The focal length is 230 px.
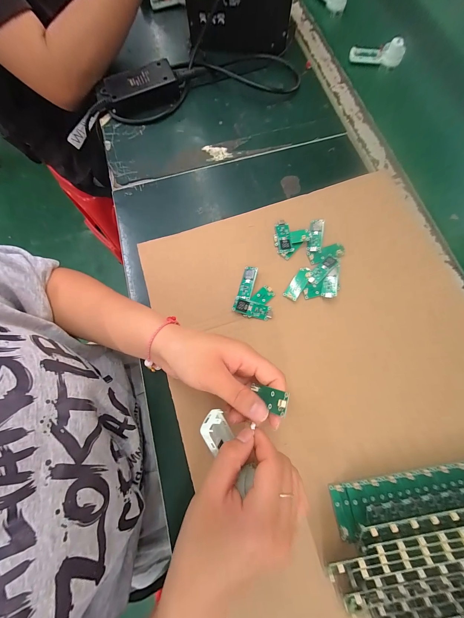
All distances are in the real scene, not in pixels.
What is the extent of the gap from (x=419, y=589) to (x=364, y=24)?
1.211 m

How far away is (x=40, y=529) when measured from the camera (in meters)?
0.152

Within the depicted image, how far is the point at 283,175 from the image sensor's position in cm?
37.2

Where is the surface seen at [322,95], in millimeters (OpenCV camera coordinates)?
(159, -378, 414)

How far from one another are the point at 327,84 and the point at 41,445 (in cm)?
63.3

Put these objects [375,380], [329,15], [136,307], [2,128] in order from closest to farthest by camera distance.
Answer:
[136,307], [375,380], [329,15], [2,128]

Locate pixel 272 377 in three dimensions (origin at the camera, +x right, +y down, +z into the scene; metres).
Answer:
(0.035, 0.059, 0.202)

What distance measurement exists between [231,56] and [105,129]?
27.4 cm

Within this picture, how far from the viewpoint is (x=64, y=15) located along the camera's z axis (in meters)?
0.370

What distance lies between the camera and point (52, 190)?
1.273 metres

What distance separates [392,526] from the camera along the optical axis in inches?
8.35

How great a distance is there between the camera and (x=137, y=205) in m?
0.365

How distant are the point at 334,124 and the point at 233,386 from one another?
0.461m

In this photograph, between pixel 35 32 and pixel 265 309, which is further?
pixel 35 32

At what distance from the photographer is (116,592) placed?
24.4cm

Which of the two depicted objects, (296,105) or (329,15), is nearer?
(296,105)

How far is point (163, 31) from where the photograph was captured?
18.61 inches

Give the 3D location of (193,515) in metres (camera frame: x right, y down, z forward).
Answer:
(-0.027, 0.146, 0.165)

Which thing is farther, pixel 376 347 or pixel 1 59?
pixel 1 59

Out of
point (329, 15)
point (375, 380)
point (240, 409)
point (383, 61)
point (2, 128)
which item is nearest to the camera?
point (240, 409)

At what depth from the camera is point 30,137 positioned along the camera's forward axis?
56.2cm

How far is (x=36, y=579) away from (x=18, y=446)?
3.08 inches

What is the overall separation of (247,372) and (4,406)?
0.174 m
